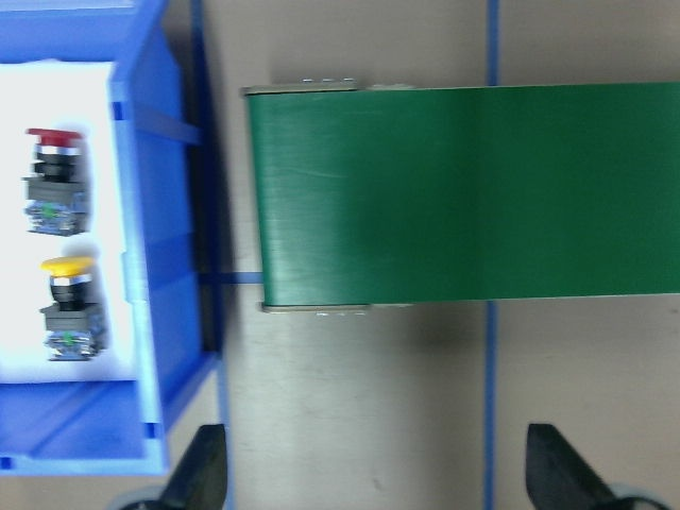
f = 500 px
Q: distance between the surface at column 173, row 43 and the surface at column 423, row 23?
Options: 174 cm | 42 cm | 85 cm | 20 cm
=> 20 cm
From where this photo was taken, how far away is the surface at column 457, row 304?
Options: 21 cm | 44 cm
=> 44 cm
The surface at column 480, row 283 further away than the surface at column 247, row 272?
Options: No | Yes
=> No
Guess how far the surface at column 550, row 55 is from the lens.
Options: 74 cm | 40 cm | 135 cm | 22 cm
=> 40 cm
Length of the straight line joining the surface at column 480, row 283 and the surface at column 464, row 239?
Options: 1 cm | 2 cm | 3 cm
=> 3 cm
